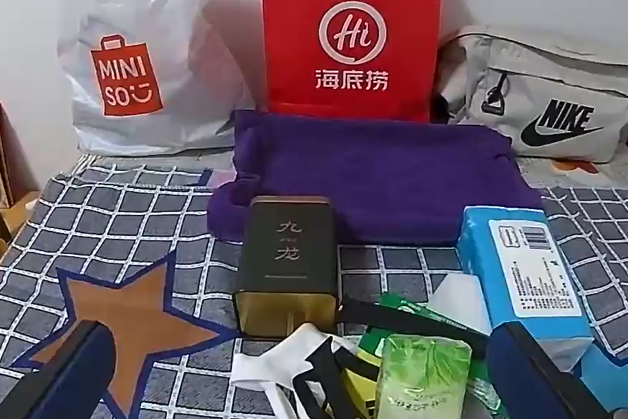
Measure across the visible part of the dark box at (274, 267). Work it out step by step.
True size ≈ 7.8 cm
Edge pixels: (238, 267), (337, 267)
Apparent size = 337 - 238 = 99 px
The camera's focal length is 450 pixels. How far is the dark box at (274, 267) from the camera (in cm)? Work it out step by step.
Distance = focal length × true size / apparent size = 450 × 7.8 / 99 = 35.5 cm
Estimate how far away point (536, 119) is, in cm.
55.8
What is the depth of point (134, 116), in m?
0.522
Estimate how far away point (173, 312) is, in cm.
37.9
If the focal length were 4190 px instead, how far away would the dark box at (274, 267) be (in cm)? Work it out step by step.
Distance = focal length × true size / apparent size = 4190 × 7.8 / 99 = 330.1 cm
